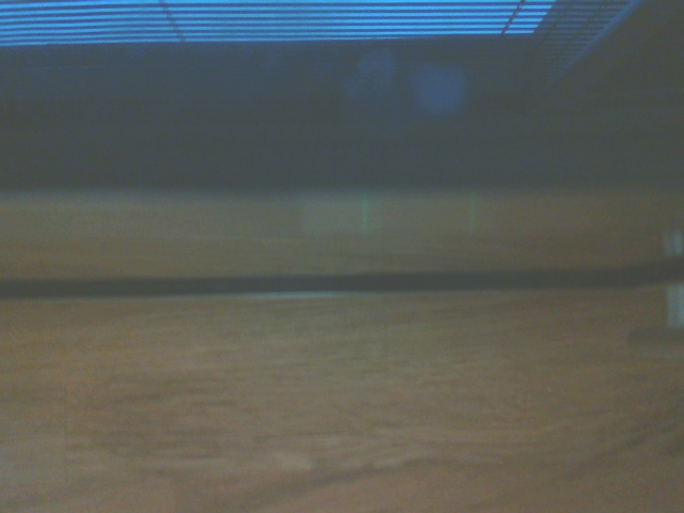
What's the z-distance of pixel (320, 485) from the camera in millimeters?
294 mm
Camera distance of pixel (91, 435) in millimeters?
291 mm
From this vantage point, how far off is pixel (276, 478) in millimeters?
294 mm
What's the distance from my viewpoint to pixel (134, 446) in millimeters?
291 mm
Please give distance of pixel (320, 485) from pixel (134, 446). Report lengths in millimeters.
85 mm
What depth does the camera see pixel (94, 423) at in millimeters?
291 mm
